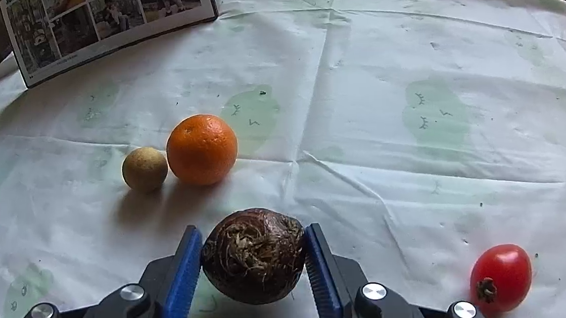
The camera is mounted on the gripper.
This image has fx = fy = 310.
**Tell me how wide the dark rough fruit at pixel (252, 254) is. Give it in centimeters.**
3.8 cm

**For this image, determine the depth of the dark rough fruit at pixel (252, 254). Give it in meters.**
Maybe 0.104 m.

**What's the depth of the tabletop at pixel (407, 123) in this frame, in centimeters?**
It's roughly 16.6 cm from the lens.

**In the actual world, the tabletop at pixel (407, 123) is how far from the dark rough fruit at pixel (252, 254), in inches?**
4.8 in

